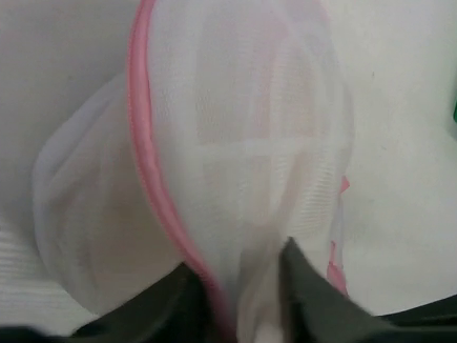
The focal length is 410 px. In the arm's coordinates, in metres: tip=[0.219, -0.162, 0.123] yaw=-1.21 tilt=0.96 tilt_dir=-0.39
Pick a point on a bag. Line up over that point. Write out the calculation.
Bag: at (205, 157)
Where the gripper would land: (114, 188)
Gap right in the image ≈ -0.021 m (measured parallel to the ground, though from here the point appears right of the landing spot)
Gap up in the image ≈ 0.034 m
Image right, in the arm's axes = (cos(yaw), sin(yaw)) = (cos(-1.21), sin(-1.21)) = (0.353, -0.936)
Image up, in the arm's axes = (-sin(yaw), cos(yaw)) = (0.936, 0.353)
Move = gap right × image right + gap up × image up = -0.021 × (0.353, -0.936) + 0.034 × (0.936, 0.353) = (0.024, 0.032) m
Goal = tip + move = (0.219, -0.162) + (0.024, 0.032) = (0.243, -0.130) m
Distance to move = √(0.024² + 0.032²) = 0.040 m
Lined up to begin with (within 0.02 m)? 0.040 ≥ 0.02, so no
